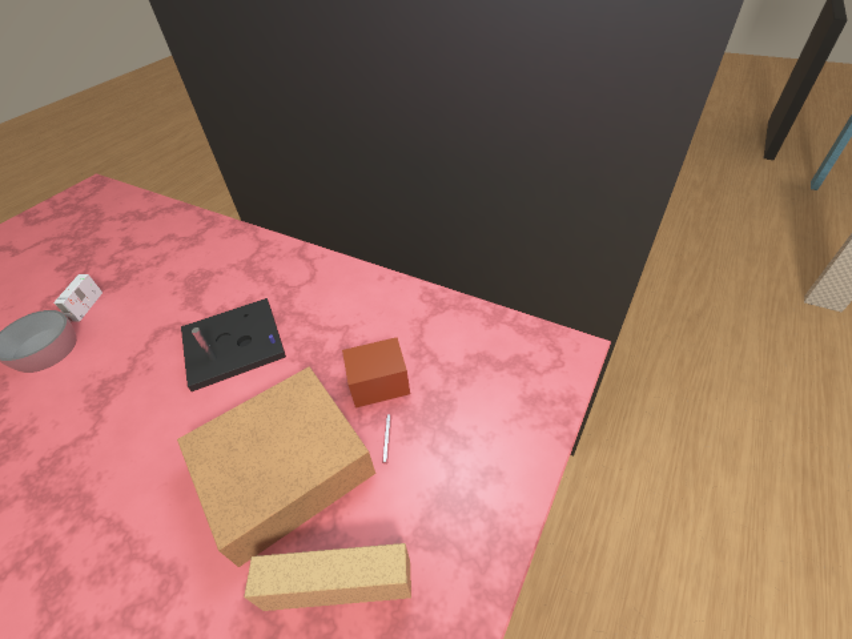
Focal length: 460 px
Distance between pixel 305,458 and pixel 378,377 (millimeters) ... 122
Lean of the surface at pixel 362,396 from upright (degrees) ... 0
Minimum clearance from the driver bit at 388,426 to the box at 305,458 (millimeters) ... 12
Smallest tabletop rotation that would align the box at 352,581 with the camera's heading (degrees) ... 90
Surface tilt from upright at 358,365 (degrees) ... 90
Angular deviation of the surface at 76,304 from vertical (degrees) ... 0
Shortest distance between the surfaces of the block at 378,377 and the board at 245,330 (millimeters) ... 97
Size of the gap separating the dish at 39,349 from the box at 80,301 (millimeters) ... 10
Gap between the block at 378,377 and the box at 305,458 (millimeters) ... 24
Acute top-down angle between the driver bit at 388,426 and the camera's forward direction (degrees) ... 5
